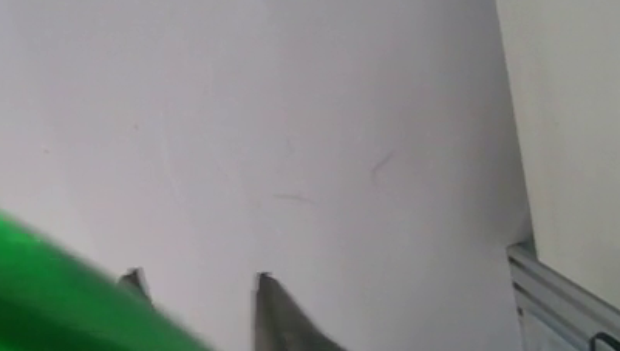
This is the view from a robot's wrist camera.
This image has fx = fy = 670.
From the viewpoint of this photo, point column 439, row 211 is 73 centimeters away.
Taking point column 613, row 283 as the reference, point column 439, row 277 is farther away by 19 centimeters.
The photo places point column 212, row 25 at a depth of 66 centimeters.
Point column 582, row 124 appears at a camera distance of 54 centimeters.
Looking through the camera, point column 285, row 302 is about 12 centimeters away.
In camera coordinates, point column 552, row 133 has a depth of 58 centimeters.
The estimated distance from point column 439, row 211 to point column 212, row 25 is 31 centimeters.
